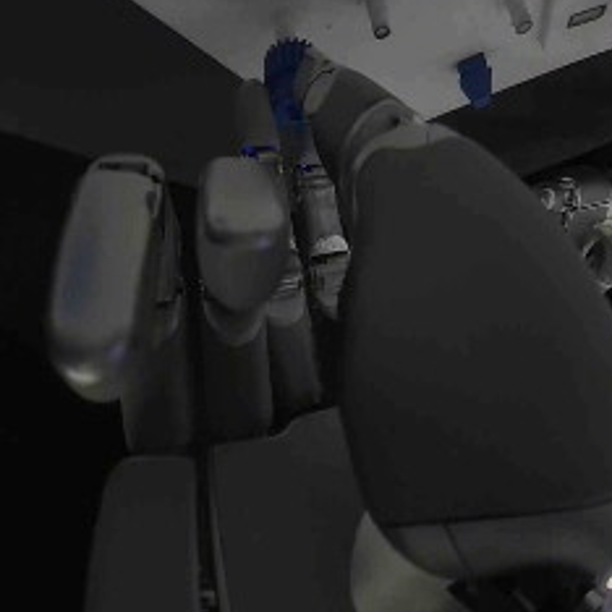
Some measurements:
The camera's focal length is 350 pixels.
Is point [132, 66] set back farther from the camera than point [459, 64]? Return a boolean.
False
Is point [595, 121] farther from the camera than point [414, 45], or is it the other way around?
Point [595, 121]
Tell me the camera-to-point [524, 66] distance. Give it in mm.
176 millimetres
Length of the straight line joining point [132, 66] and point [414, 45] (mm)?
136 millimetres
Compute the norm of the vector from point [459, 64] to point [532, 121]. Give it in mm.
172 millimetres
